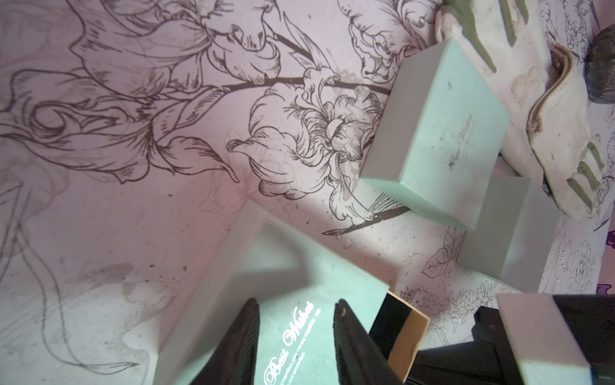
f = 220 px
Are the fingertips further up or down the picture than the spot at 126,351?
Up.

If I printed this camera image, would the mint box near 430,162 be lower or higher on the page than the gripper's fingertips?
Higher.

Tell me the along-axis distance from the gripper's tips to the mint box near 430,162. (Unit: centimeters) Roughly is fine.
Approx. 7 cm.

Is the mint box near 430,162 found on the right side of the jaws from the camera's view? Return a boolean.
True

